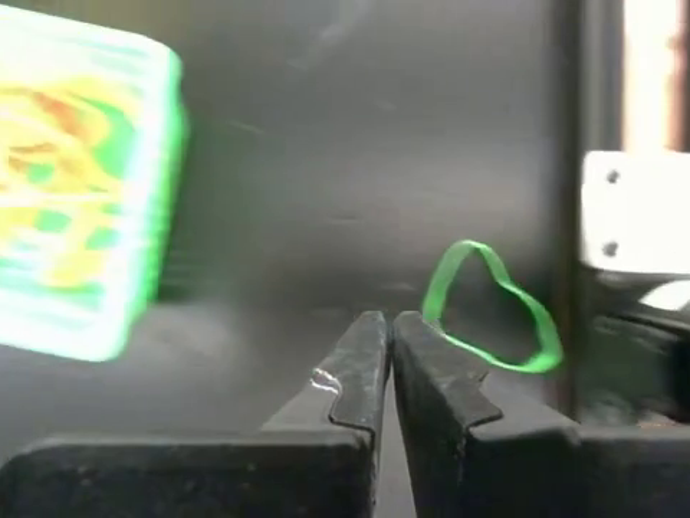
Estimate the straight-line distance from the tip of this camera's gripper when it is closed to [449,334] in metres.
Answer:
0.118

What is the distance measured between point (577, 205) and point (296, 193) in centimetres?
12.6

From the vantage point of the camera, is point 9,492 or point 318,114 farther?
point 318,114

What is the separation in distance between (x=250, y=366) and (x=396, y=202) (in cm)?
10.3

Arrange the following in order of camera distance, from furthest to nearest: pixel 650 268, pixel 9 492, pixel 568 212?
1. pixel 568 212
2. pixel 650 268
3. pixel 9 492

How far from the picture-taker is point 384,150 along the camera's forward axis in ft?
0.711

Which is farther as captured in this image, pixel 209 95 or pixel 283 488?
pixel 209 95

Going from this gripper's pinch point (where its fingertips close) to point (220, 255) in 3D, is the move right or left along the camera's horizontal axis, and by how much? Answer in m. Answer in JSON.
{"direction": "left", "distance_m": 0.070}

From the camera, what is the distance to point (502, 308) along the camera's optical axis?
21.9 cm

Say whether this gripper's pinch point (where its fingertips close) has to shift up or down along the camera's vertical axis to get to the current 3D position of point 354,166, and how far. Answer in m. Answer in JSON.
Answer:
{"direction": "up", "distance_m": 0.061}

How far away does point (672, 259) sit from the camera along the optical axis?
0.620 feet

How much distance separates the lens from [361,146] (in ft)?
0.711

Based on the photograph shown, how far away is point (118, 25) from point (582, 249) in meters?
0.234

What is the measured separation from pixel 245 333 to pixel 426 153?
11.9cm

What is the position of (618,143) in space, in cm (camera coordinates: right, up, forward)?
(12.1, 5.1, 20.2)

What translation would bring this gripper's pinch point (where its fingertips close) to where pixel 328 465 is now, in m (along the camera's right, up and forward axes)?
(-0.013, 0.003, -0.075)

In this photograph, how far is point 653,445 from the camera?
0.035 metres

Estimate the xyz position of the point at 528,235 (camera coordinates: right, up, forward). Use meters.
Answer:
(0.086, 0.011, 0.218)

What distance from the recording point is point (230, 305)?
0.219 m

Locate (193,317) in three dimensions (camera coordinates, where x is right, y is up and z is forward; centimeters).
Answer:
(-7.1, -2.7, 21.9)

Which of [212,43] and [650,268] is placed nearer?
[650,268]

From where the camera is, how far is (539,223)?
0.217m

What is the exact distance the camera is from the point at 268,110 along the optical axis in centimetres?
21.6

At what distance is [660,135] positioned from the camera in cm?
20.5

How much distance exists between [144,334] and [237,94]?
120 millimetres

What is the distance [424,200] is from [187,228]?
0.365 ft

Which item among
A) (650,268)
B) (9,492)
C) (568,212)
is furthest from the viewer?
(568,212)
